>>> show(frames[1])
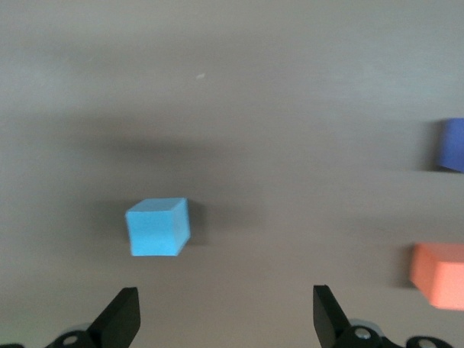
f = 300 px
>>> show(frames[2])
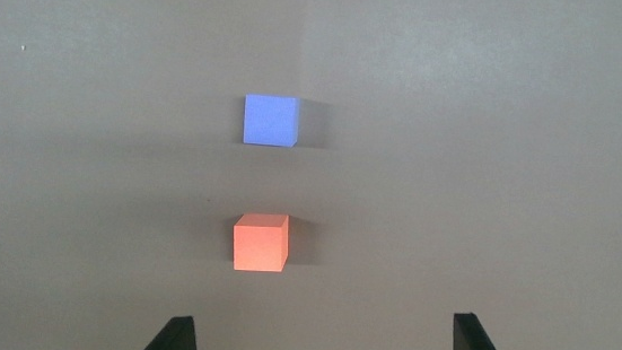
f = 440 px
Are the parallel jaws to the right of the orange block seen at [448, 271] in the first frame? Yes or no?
no
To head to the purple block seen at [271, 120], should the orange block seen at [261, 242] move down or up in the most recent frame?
up
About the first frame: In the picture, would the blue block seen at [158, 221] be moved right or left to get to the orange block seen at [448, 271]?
right
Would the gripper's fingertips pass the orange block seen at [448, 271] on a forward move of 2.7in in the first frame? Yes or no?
no
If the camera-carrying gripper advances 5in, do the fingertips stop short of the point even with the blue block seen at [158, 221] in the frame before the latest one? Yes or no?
yes
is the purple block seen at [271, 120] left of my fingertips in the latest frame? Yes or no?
yes
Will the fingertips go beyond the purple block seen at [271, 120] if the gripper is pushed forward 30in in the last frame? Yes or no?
yes
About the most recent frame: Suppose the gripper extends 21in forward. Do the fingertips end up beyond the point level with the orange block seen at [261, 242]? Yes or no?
yes
